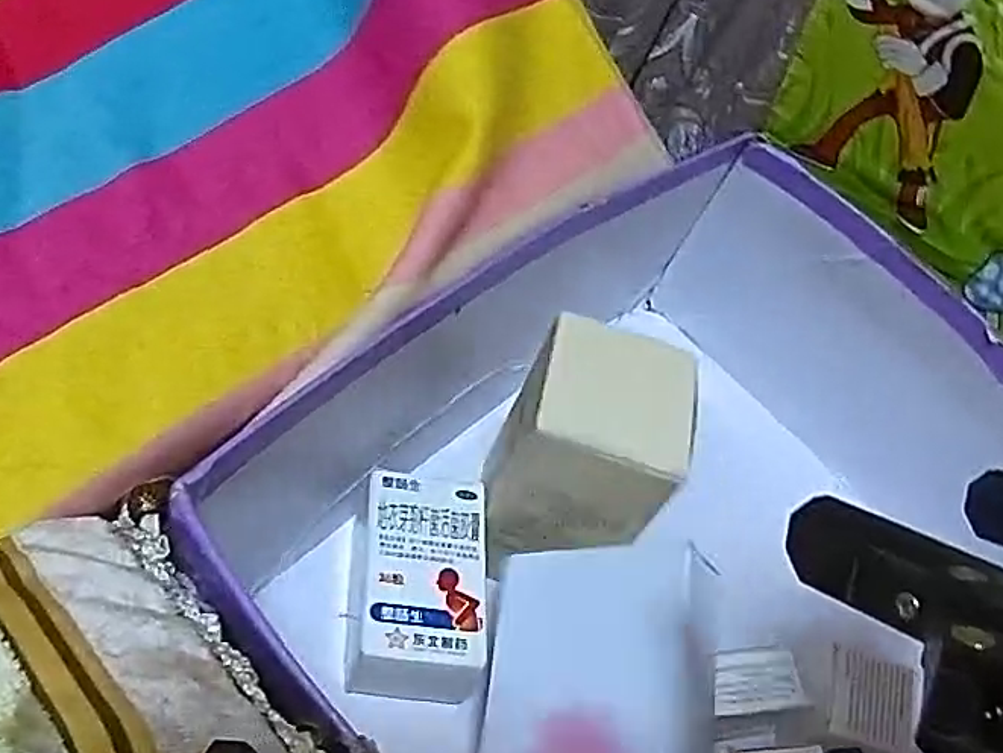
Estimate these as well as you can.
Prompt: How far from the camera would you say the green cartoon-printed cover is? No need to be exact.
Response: approximately 51 cm

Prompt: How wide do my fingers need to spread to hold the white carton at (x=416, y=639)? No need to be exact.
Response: approximately 4 cm

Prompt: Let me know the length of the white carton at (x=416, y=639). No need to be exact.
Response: approximately 7 cm

